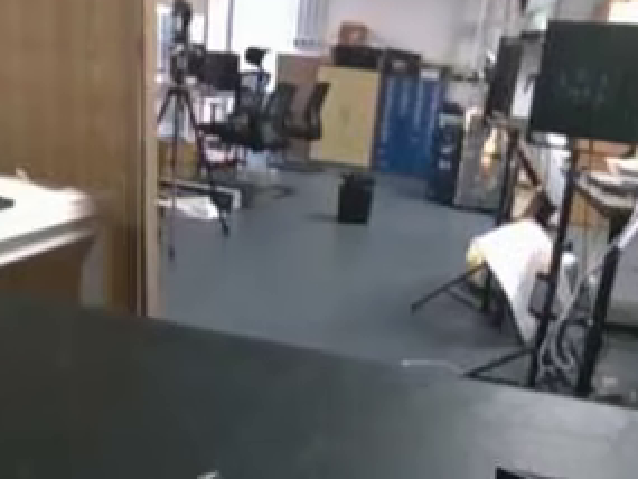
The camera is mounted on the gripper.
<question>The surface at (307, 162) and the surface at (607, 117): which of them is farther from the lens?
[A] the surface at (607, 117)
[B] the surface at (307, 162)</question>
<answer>B</answer>
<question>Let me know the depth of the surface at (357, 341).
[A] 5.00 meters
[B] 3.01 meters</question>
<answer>B</answer>
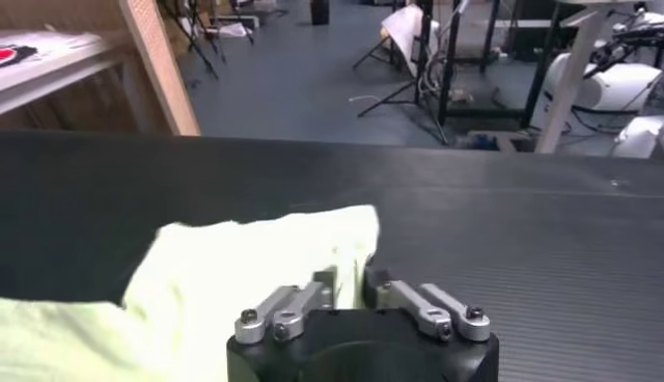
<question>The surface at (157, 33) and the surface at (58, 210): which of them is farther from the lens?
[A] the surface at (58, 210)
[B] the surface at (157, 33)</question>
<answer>B</answer>
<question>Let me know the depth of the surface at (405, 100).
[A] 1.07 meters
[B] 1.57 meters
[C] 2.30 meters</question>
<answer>C</answer>
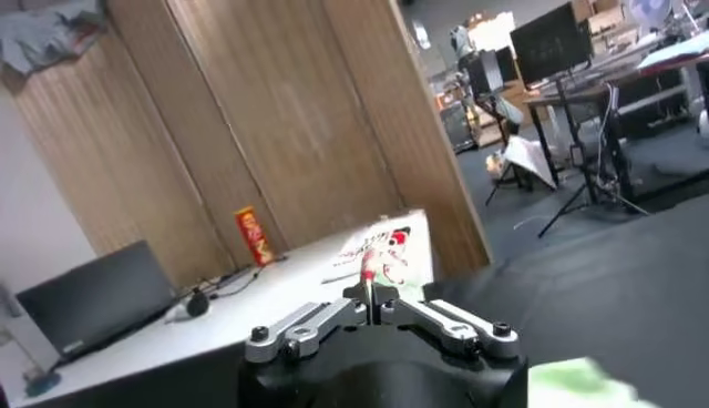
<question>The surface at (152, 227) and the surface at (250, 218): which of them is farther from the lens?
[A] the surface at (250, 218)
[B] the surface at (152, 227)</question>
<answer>B</answer>
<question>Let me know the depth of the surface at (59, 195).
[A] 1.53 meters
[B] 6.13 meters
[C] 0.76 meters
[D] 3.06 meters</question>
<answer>A</answer>
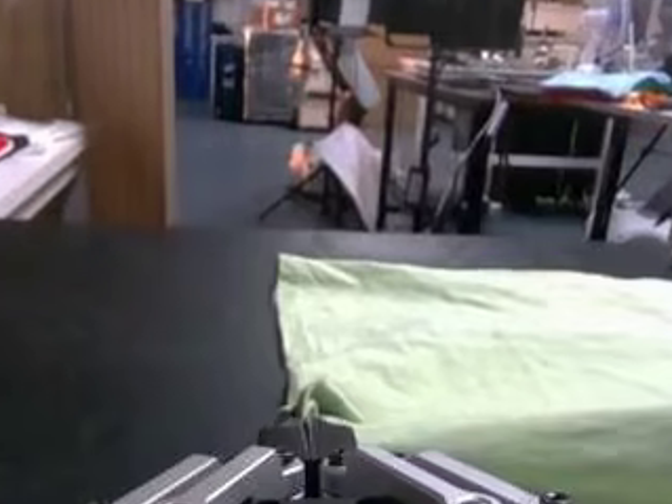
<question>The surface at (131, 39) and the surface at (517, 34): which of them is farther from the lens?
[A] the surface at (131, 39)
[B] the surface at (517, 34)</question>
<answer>B</answer>
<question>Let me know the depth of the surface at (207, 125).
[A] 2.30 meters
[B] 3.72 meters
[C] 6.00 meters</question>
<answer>C</answer>
